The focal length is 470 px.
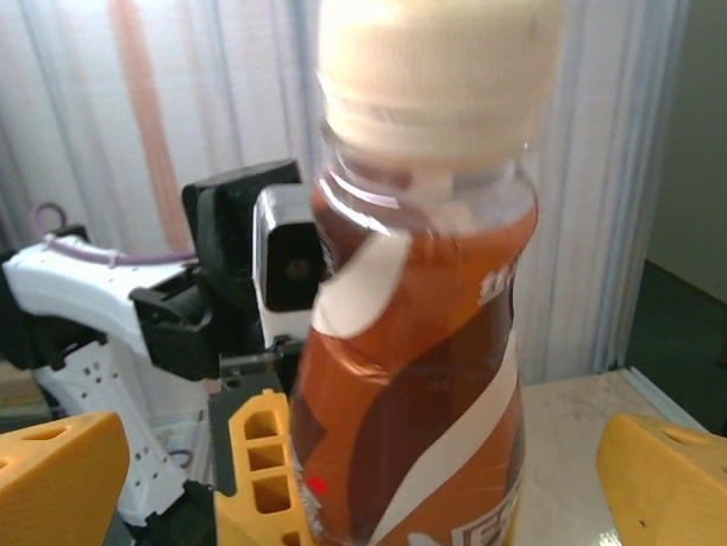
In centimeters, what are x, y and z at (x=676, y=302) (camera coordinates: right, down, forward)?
(168.7, 16.0, 252.9)

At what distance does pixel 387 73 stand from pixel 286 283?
0.118 m

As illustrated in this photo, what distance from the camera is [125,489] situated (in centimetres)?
48.2

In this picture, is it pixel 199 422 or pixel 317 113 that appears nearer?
pixel 317 113

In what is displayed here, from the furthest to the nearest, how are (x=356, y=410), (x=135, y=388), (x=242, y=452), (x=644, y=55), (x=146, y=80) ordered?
(x=135, y=388) > (x=644, y=55) > (x=146, y=80) > (x=242, y=452) > (x=356, y=410)

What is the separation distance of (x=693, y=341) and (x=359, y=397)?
2.629 metres

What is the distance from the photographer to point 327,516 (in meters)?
0.101

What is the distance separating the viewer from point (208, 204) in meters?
0.231

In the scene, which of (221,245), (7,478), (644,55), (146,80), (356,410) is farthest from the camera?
(644,55)

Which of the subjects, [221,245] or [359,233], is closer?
[359,233]

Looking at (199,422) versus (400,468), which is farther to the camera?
(199,422)

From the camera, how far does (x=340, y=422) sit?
9.0 cm

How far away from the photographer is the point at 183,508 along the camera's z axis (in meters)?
0.514

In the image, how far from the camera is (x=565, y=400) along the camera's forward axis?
32.81 inches

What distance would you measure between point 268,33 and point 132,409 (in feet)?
1.661

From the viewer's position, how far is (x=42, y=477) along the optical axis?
7.1 centimetres

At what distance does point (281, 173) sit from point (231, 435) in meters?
0.140

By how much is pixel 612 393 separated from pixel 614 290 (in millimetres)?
186

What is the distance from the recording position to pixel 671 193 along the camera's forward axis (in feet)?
8.588

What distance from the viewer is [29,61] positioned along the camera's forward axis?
0.606 metres

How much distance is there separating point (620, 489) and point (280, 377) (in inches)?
4.68

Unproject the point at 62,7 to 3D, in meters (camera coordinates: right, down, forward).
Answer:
(-0.387, -0.341, 0.587)

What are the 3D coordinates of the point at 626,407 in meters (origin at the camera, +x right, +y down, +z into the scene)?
(0.450, 0.230, 0.805)
